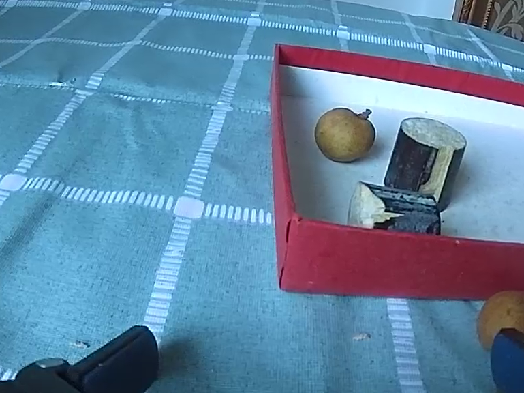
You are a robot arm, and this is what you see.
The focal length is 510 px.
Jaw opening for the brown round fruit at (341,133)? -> Approximately 0.031 meters.
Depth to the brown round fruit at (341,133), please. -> Approximately 0.258 meters.
